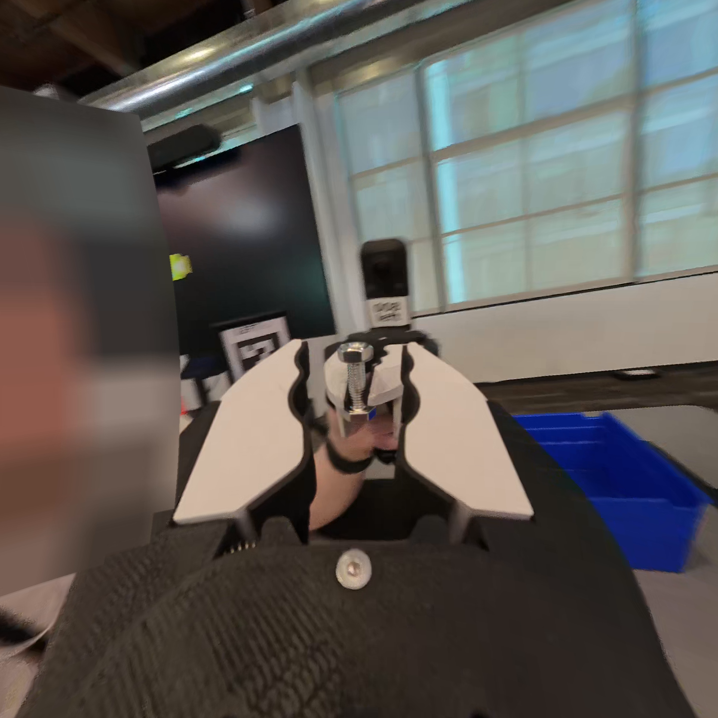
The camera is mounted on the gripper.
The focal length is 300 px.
[request] Along the viewing direction, how far away is the spot at x=200, y=202? Use a full sentence.
[reply] Relative to the camera, the spot at x=200, y=202 sits at a depth of 1.54 m.
[request] Let me know the depth of the spot at x=197, y=91. Use a full sentence.
[reply] The camera sees the spot at x=197, y=91 at a depth of 2.22 m.
[request] How far from the camera would you say the spot at x=284, y=466 is? Use a full sentence.
[reply] From the viewpoint of this photo, the spot at x=284, y=466 is 0.07 m away.
